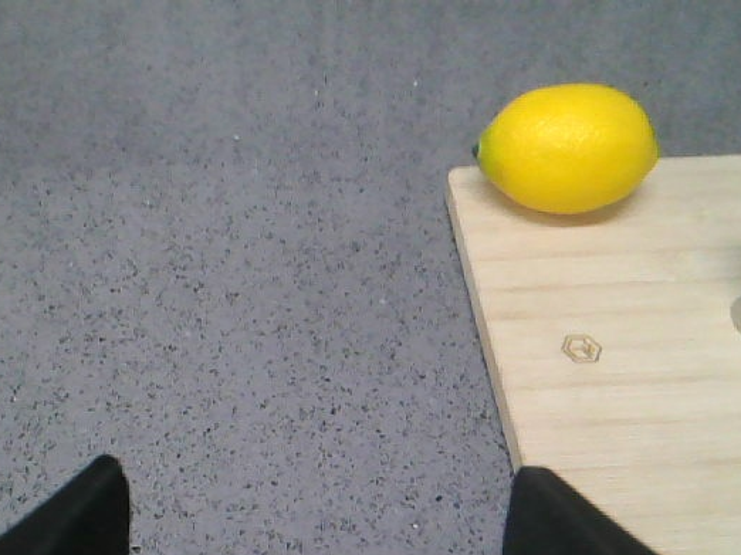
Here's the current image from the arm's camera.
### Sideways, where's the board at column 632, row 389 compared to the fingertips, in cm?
Right by 13.8 centimetres.

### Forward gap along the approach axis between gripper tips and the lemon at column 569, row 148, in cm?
Roughly 24.4 centimetres.

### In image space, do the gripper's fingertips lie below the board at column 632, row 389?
Yes.

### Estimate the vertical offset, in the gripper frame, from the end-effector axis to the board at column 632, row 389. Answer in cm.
Down by 6.8 centimetres.

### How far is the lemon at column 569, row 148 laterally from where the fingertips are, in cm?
Right by 12.2 centimetres.

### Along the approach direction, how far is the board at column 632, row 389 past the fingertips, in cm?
Roughly 17.7 centimetres.

